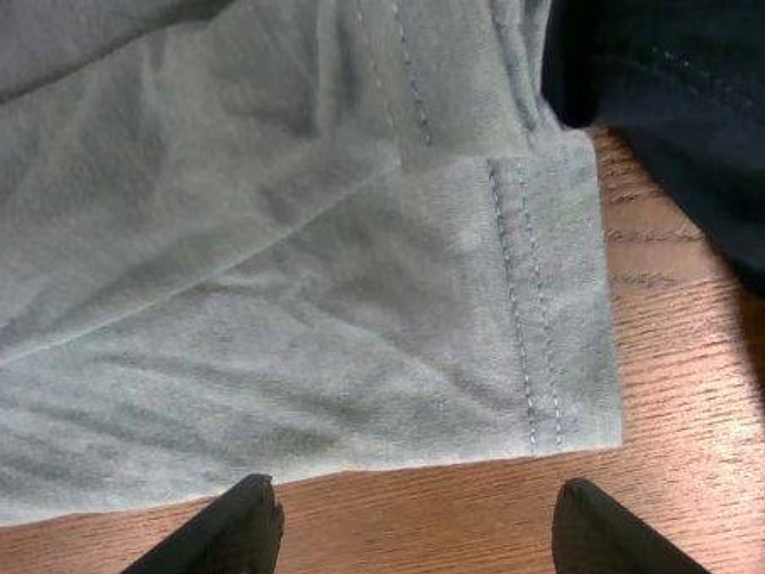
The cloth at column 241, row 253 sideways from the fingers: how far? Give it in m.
0.042 m left to line up with the cloth at column 241, row 253.

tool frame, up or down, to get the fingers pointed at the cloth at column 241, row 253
To aim directly at the cloth at column 241, row 253, the end effector must shift, in its own frame, up.

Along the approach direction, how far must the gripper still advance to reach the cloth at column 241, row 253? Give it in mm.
53 mm forward.

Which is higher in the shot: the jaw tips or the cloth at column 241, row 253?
The cloth at column 241, row 253 is higher in the shot.

